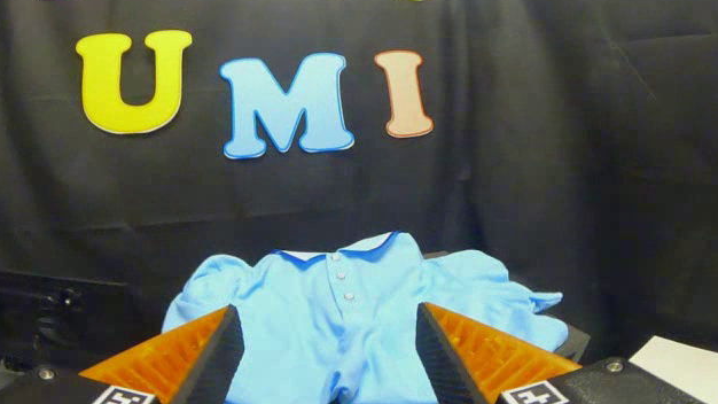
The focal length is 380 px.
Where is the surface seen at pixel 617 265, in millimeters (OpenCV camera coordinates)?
(725, 233, 863)

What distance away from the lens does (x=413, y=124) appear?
113.9 centimetres

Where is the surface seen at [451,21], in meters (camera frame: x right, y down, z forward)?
(0.346, -0.731, 1.177)

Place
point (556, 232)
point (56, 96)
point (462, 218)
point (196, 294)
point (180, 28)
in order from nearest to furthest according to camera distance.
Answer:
1. point (196, 294)
2. point (56, 96)
3. point (180, 28)
4. point (556, 232)
5. point (462, 218)

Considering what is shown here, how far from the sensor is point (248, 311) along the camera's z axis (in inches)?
13.21

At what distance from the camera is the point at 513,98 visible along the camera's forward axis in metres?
1.097

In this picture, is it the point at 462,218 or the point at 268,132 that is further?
the point at 462,218

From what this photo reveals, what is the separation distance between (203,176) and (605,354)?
132.2 centimetres

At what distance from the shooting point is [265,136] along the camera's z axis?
3.236 ft

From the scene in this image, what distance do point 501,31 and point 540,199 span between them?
2.146 ft

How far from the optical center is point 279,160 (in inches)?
39.60

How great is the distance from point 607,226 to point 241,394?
1018 millimetres

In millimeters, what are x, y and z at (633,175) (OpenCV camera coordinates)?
(742, -51, 814)

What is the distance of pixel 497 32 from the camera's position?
3.636ft

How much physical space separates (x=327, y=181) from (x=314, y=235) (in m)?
0.180

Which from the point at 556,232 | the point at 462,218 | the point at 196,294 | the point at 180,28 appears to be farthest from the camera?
the point at 462,218

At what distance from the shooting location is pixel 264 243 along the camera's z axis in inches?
40.01

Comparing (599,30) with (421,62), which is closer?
(599,30)

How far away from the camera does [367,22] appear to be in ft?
3.479

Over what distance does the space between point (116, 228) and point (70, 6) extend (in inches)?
28.82

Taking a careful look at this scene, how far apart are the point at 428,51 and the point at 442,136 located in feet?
1.090

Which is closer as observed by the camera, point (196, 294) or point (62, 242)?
point (196, 294)

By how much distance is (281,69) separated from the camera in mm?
980
